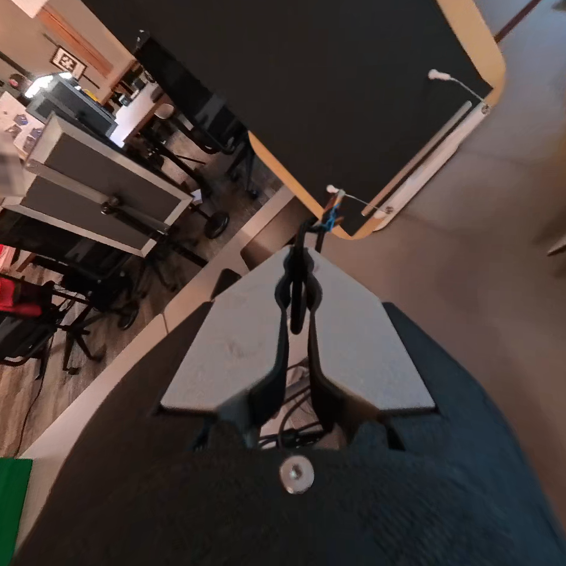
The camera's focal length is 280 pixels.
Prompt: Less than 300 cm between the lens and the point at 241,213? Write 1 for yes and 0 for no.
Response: 1

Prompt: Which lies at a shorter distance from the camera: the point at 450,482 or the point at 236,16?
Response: The point at 450,482

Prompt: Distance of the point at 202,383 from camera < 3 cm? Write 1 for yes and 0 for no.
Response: 0

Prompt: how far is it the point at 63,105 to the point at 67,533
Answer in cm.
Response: 198.5 cm

